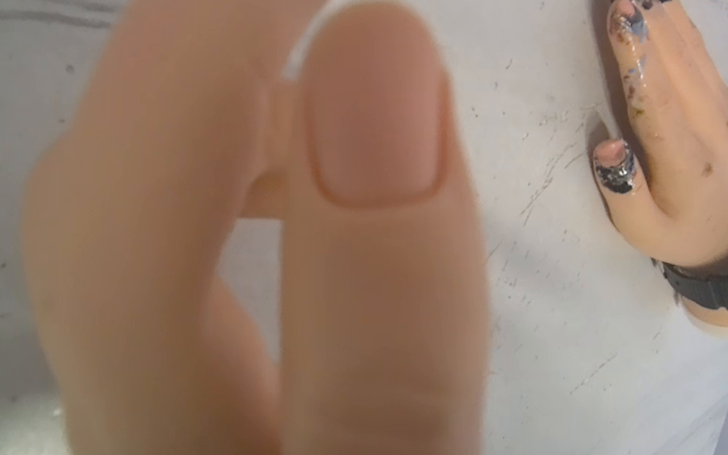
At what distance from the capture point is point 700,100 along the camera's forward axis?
0.779 ft

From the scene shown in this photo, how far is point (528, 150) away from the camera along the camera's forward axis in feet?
0.688

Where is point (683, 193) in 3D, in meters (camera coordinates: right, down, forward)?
(0.146, -0.015, 0.248)

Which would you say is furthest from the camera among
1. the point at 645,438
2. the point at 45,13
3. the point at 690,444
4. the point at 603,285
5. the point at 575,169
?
the point at 690,444

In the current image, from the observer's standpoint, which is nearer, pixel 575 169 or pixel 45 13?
pixel 45 13

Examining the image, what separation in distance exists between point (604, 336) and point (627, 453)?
0.117 m

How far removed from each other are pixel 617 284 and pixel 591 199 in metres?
0.066

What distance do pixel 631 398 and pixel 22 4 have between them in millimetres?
383

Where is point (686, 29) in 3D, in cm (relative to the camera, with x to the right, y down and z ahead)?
(14.2, -8.4, 23.7)

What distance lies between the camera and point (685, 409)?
444 mm

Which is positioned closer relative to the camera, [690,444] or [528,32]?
[528,32]

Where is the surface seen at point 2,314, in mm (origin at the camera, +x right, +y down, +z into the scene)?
(-74, 17, 91)

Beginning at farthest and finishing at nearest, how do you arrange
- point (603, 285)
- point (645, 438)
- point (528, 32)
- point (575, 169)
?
point (645, 438) → point (603, 285) → point (575, 169) → point (528, 32)

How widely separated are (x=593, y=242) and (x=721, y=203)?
58mm

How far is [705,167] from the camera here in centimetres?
24.3

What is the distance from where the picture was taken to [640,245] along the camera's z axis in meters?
0.269

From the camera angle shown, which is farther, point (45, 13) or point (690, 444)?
point (690, 444)

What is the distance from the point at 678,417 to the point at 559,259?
0.278 meters

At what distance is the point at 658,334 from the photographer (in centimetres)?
35.9

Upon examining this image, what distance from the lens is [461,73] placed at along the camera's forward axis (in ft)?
0.566

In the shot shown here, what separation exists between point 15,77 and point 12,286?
0.039 meters

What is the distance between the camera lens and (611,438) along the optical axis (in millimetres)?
336

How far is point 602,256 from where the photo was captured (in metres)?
0.277
